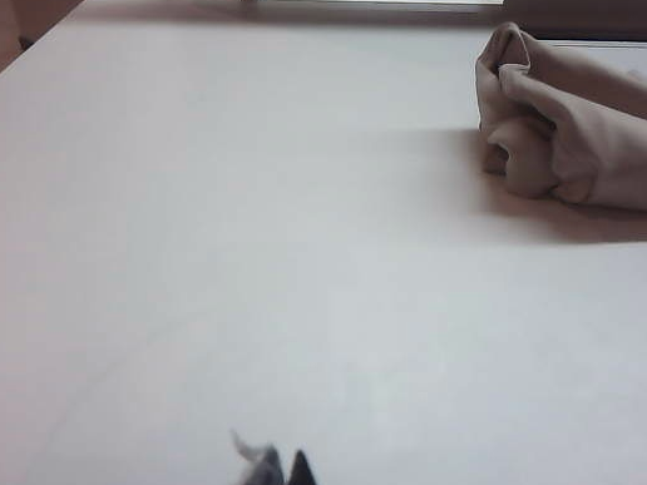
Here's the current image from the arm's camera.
<question>Compared with the surface at <181, 98>, is the surface at <161, 337> closer to the camera? Yes or no?</question>
<answer>yes</answer>
<question>Checking: how far is the surface at <494, 217> from the surface at <349, 92>, in inches?</question>
<answer>8.3</answer>
<question>how far is it the surface at <161, 337> to the surface at <60, 301>
In inches, please.</question>
<answer>2.4</answer>
